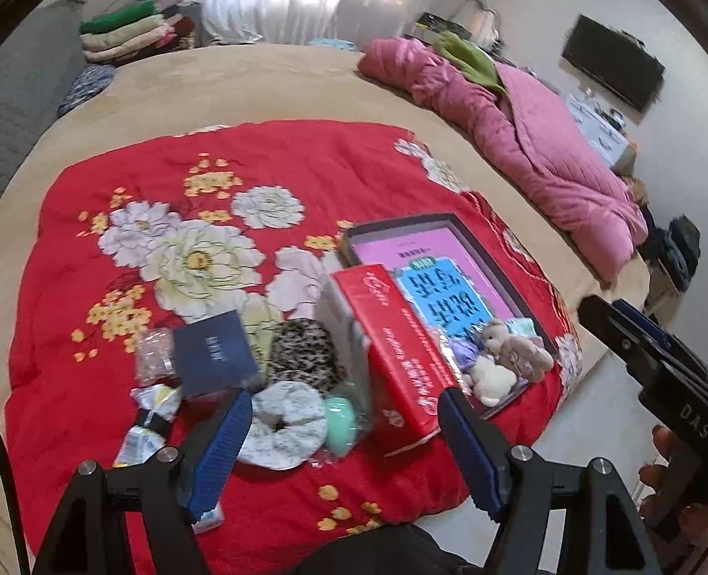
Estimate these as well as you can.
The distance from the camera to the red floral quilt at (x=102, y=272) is 32.5cm.
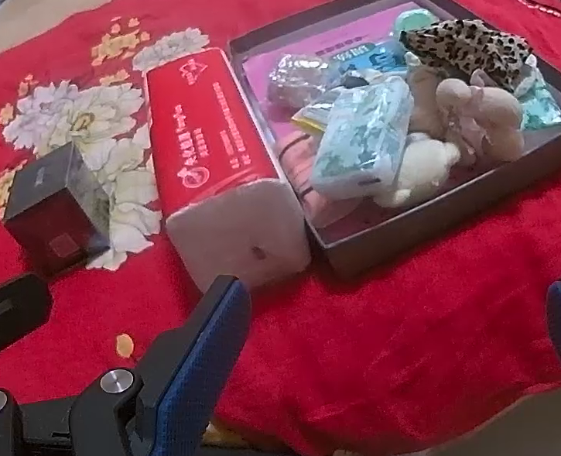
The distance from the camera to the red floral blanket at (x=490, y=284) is 27.2cm.
